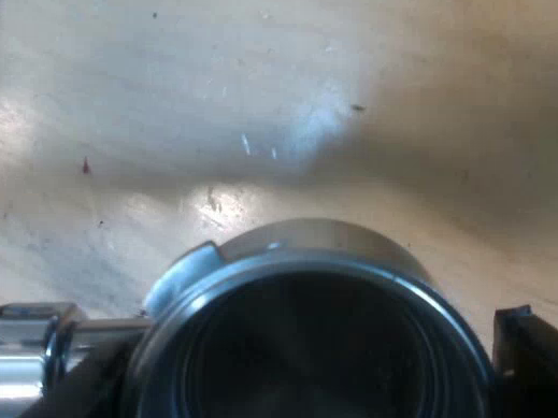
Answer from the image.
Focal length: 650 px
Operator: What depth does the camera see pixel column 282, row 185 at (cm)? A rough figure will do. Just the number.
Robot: 23
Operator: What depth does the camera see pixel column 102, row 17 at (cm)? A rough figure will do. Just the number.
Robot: 23
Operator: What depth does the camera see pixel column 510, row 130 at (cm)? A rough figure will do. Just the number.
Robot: 21
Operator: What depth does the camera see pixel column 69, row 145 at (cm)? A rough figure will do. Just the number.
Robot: 25
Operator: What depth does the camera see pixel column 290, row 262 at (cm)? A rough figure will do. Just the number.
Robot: 10
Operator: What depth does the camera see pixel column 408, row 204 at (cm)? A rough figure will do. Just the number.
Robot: 23
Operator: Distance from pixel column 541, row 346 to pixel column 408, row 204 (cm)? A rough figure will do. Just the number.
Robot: 13
